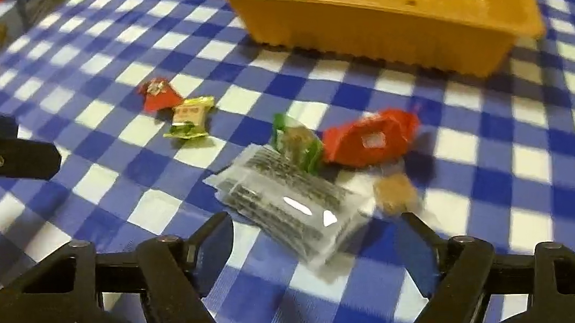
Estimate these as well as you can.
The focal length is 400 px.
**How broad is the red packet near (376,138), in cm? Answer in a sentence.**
The width across the red packet near (376,138) works out to 2.9 centimetres.

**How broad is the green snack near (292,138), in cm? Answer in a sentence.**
The width across the green snack near (292,138) works out to 2.3 centimetres.

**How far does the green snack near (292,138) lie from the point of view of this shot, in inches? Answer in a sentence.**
In camera coordinates, the green snack near (292,138) has a depth of 9.7 inches.

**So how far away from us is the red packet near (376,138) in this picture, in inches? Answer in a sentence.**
From the lens, the red packet near (376,138) is about 9.3 inches away.

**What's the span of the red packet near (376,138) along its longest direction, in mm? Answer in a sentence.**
The physical length of the red packet near (376,138) comes to roughly 60 millimetres.

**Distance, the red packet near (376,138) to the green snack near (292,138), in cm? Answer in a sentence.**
Between the red packet near (376,138) and the green snack near (292,138), the distance is 5.1 centimetres.

